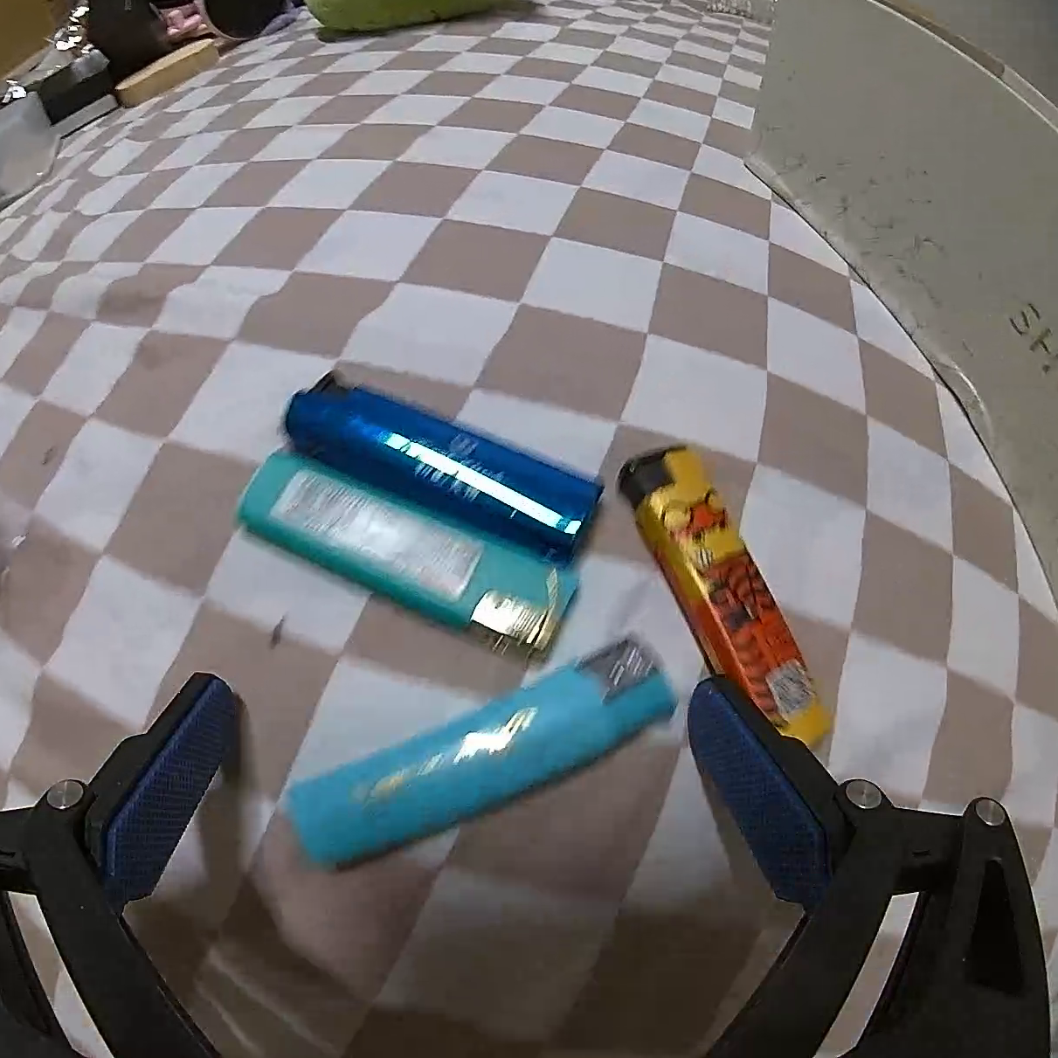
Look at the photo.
1. Give your best guess for how wide the dark blue lighter near (x=394, y=446) is. Report lengths in centimetres. Use a full sentence.
For the dark blue lighter near (x=394, y=446), the width is 2.1 cm.
2. Which has the larger depth value, the dark blue lighter near (x=394, y=446) or the light blue lighter near (x=529, y=737)? Use a full sentence.
In terms of distance to the camera, between the dark blue lighter near (x=394, y=446) and the light blue lighter near (x=529, y=737) the larger belongs to the dark blue lighter.
